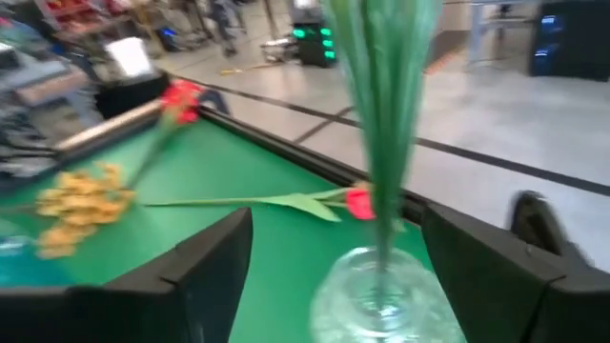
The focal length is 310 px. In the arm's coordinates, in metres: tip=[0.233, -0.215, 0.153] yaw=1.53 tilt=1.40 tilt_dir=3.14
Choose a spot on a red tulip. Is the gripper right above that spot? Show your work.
Red tulip: pixel (358, 194)
Where the gripper would land: below the picture
Error right in the picture ≈ 0.023 m
Error up in the picture ≈ 0.188 m
Picture right, in the arm's axes = (cos(yaw), sin(yaw)) = (cos(1.53), sin(1.53)) = (0.041, 0.999)
Picture up, in the arm's axes = (-sin(yaw), cos(yaw)) = (-0.999, 0.041)
Move = error right × picture right + error up × picture up = 0.023 × (0.041, 0.999) + 0.188 × (-0.999, 0.041) = (-0.187, 0.031) m
New position = tip + move = (0.233, -0.215) + (-0.187, 0.031) = (0.046, -0.184) m
Length of the move = √((-0.187)² + 0.031²) = 0.190 m
Lined up (within 0.02 m)? 0.190 ≥ 0.02, so no
